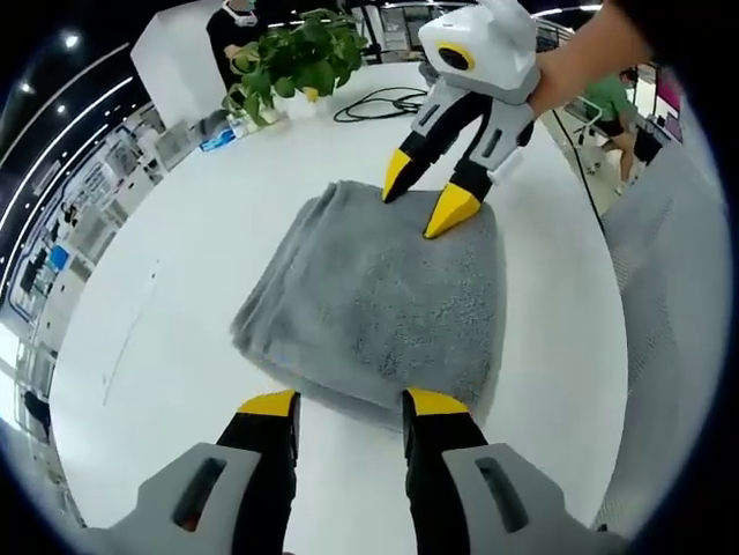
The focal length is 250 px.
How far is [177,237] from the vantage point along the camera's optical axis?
12.80 inches

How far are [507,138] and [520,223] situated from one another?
102 mm

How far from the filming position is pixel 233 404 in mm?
158

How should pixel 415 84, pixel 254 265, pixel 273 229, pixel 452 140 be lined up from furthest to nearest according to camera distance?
pixel 415 84, pixel 273 229, pixel 254 265, pixel 452 140

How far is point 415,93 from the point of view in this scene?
0.510 meters

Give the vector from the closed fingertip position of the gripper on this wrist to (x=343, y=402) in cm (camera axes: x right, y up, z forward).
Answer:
(-0.9, -2.2, 1.0)

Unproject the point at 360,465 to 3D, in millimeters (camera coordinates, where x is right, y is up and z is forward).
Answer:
(-1, -115, 122)

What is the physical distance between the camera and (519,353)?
0.142m

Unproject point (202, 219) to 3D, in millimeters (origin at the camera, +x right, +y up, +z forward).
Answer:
(-263, 102, 330)

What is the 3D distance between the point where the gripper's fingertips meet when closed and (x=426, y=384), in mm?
39

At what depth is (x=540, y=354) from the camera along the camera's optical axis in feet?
0.446

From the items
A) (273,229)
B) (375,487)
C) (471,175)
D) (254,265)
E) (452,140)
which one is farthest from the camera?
(273,229)

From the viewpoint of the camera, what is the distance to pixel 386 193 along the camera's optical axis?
0.681 feet

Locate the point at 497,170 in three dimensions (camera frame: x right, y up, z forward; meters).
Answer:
(0.095, 0.078, 0.141)

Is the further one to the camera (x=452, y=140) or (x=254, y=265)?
(x=254, y=265)

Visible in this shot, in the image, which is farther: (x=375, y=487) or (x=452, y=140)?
(x=452, y=140)

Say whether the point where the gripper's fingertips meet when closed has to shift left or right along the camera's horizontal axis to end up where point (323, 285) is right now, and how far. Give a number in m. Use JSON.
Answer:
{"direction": "left", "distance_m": 0.024}

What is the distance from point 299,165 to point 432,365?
345 millimetres

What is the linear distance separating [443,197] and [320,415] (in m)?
0.178

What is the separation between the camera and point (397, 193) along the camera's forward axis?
21.0 centimetres

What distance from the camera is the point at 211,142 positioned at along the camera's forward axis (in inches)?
23.33

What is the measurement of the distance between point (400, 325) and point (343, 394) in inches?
2.13

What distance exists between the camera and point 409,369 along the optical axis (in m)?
0.132

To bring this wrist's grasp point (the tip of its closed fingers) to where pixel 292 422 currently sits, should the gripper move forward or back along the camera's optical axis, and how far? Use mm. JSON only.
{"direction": "back", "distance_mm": 43}

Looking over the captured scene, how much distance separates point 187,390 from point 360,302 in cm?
18.5

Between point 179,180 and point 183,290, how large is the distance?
0.528 meters

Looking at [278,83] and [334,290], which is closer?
[334,290]
